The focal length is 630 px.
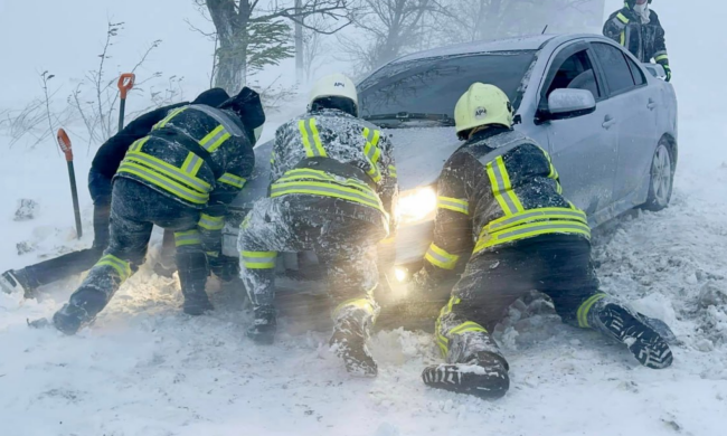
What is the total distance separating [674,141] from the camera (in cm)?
605

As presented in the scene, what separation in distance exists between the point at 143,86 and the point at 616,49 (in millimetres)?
19805

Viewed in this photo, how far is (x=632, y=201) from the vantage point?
534 cm

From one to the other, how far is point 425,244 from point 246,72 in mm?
6672

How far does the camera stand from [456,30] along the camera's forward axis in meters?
22.6

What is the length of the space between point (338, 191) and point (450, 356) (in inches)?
38.0

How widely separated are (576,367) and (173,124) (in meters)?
2.55

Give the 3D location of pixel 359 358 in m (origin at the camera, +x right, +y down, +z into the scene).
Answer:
(-0.02, 0.66, 2.97)

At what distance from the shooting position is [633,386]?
2734mm

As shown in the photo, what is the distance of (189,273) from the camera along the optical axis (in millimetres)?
3818

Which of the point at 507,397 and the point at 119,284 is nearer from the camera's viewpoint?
the point at 507,397

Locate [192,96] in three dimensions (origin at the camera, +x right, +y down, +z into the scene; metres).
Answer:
(-5.50, -3.92, 20.44)

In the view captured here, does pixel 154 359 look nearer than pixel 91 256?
Yes

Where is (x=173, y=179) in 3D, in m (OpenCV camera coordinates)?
(-1.07, -0.22, 3.57)

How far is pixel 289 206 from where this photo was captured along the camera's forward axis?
313 cm

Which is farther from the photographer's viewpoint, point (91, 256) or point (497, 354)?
point (91, 256)

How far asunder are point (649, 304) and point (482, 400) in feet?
4.57

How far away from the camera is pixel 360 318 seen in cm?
317

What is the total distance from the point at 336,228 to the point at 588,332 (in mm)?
1512

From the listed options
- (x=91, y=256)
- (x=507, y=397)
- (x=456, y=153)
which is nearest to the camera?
(x=507, y=397)

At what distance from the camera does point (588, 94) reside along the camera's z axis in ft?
13.3

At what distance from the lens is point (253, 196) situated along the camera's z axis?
3.78 m

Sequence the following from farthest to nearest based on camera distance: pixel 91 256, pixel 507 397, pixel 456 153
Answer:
1. pixel 91 256
2. pixel 456 153
3. pixel 507 397
